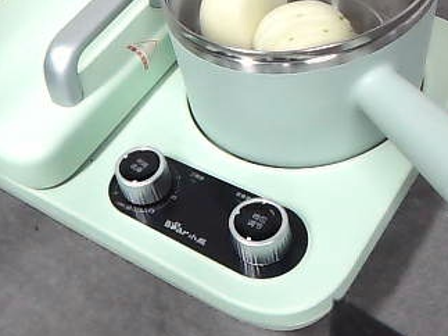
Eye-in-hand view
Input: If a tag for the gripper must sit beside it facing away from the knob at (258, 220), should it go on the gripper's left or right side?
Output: left
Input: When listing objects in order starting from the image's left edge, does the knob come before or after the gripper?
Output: after
